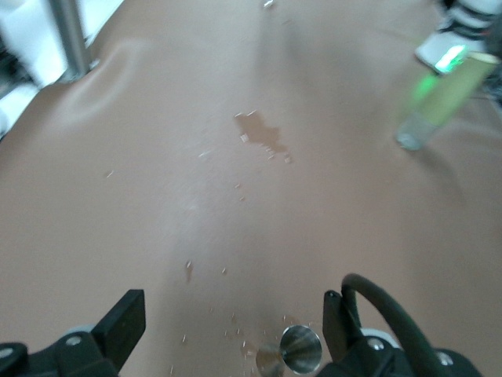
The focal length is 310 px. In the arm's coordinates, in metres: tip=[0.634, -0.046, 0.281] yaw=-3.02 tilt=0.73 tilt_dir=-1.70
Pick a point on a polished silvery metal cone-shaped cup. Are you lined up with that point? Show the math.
Polished silvery metal cone-shaped cup: at (300, 347)
Spot straight below the gripper: (200, 364)
Gap right in the picture ≈ 0.102 m
Gap up in the picture ≈ 0.007 m
Picture right, in the arm's axes = (cos(yaw), sin(yaw)) = (cos(-3.02), sin(-3.02)) = (-0.993, -0.121)
Picture up, in the arm's axes = (-sin(yaw), cos(yaw)) = (0.121, -0.993)
Move = gap right × picture right + gap up × picture up = 0.102 × (-0.993, -0.121) + 0.007 × (0.121, -0.993) = (-0.100, -0.019) m
New position = tip + move = (0.634, -0.046) + (-0.100, -0.019) = (0.534, -0.065) m
Length of the move = √((-0.100)² + (-0.019)²) = 0.102 m
Lined up (within 0.02 m)? 0.102 ≥ 0.02, so no
